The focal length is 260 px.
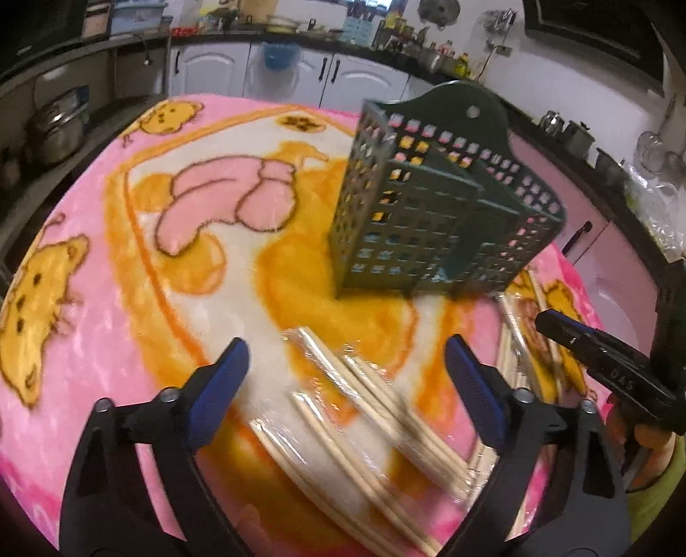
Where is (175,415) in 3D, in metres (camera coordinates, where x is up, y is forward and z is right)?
(-0.044, 0.061, -0.052)

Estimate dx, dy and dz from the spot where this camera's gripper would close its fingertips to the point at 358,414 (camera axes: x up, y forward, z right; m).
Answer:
(-0.048, 0.008, 0.009)

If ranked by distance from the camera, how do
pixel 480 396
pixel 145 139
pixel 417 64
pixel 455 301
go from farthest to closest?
pixel 417 64, pixel 145 139, pixel 455 301, pixel 480 396

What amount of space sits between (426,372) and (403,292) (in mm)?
67

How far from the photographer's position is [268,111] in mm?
422

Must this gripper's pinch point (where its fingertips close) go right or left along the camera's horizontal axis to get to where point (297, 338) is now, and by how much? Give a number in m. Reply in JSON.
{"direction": "left", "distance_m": 0.028}

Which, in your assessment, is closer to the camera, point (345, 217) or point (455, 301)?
point (345, 217)

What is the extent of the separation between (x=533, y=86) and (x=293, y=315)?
1599 millimetres

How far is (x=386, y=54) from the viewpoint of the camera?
121.6 cm

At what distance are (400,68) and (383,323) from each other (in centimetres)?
140.3

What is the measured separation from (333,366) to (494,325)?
159mm

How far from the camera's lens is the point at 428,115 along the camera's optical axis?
16.3cm

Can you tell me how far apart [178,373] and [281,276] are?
0.326ft

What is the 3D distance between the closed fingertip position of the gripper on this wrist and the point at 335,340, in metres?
0.04

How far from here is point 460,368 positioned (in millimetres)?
98

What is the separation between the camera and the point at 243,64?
914mm

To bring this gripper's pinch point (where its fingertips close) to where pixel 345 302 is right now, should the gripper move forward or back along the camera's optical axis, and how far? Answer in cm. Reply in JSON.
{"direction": "forward", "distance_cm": 5.8}

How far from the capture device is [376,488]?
0.356 feet

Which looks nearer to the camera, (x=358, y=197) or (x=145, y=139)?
(x=358, y=197)

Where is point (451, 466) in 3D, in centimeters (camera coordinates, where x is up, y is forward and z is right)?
(-12.1, 12.2, 6.8)

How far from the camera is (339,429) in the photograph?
12.9 cm

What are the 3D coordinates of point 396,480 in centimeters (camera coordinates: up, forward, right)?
(-11.9, 11.4, 3.1)

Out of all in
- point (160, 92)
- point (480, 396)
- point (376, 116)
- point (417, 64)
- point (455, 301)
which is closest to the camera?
point (480, 396)

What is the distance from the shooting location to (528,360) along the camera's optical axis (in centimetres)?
19.0

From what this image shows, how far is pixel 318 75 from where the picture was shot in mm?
1036

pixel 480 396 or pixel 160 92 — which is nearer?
pixel 480 396

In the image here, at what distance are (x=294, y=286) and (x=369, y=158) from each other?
0.332 feet
